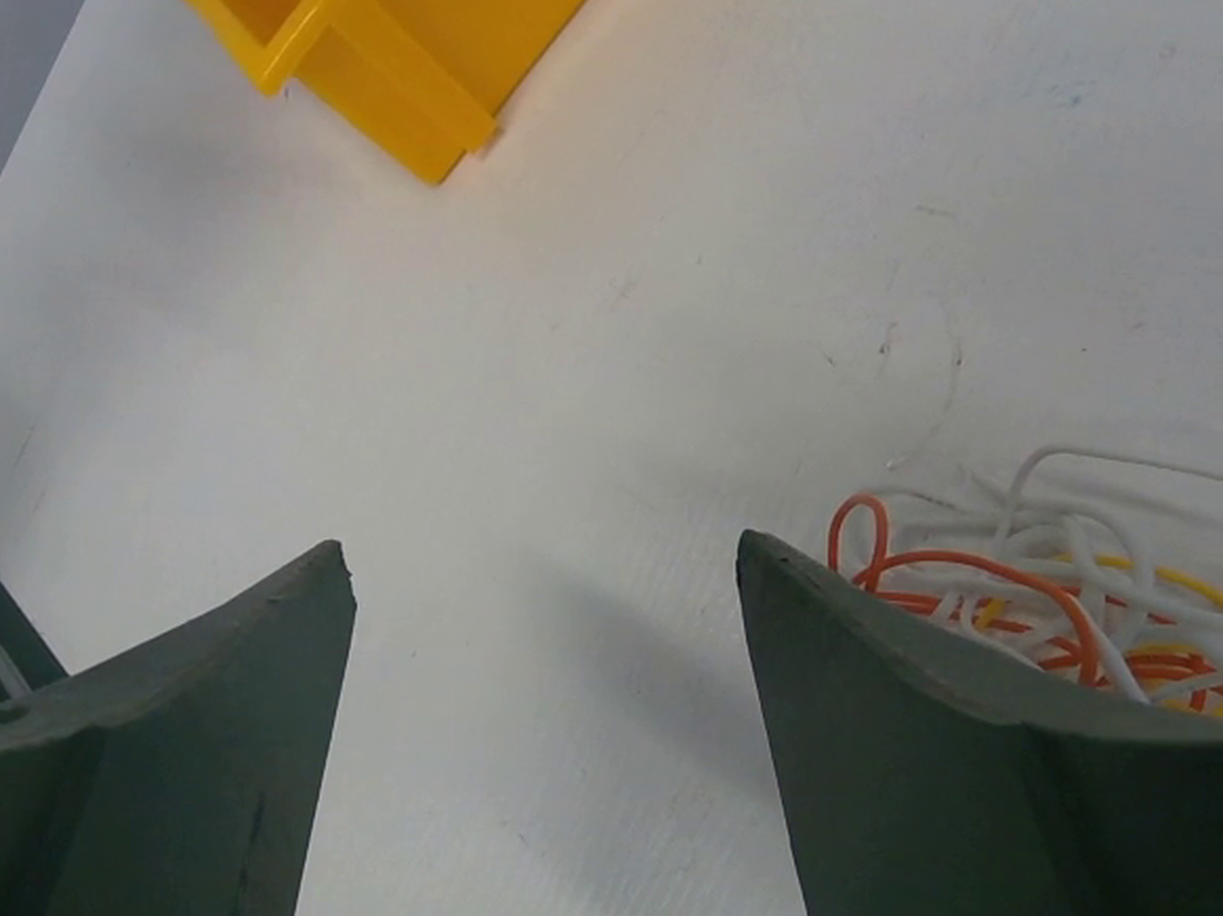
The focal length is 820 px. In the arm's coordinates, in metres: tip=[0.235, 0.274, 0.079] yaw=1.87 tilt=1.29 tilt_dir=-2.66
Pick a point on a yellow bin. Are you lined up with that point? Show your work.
Yellow bin: at (412, 36)
Going straight down, the gripper lands at: (701, 609)
Error right in the image ≈ -0.058 m
Error up in the image ≈ 0.172 m
Image right, in the arm's axes = (cos(yaw), sin(yaw)) = (cos(1.87), sin(1.87)) = (-0.295, 0.956)
Image up, in the arm's axes = (-sin(yaw), cos(yaw)) = (-0.956, -0.295)
Move = error right × image right + error up × image up = -0.058 × (-0.295, 0.956) + 0.172 × (-0.956, -0.295) = (-0.147, -0.106) m
New position = tip + move = (0.235, 0.274) + (-0.147, -0.106) = (0.088, 0.168) m
Distance to move = √((-0.147)² + (-0.106)²) = 0.181 m
Lined up (within 0.02 m)? 0.181 ≥ 0.02, so no
